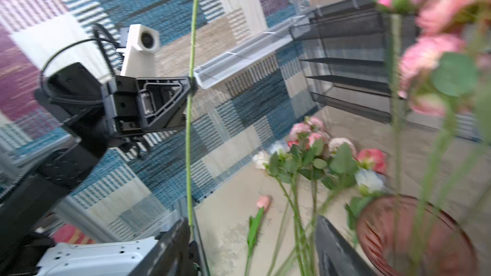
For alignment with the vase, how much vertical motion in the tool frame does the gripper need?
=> 11.8 cm down
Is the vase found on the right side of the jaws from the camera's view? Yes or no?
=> yes
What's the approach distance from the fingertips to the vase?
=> approximately 3.9 cm
